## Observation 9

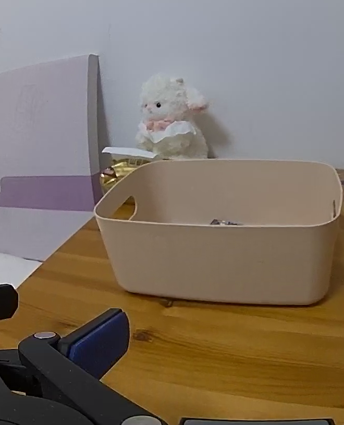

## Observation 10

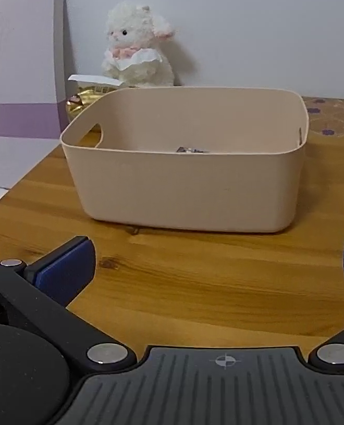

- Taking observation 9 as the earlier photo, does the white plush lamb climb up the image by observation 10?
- yes
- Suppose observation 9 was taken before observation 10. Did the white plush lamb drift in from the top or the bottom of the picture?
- the bottom
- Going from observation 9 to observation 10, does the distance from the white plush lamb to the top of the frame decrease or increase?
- decrease
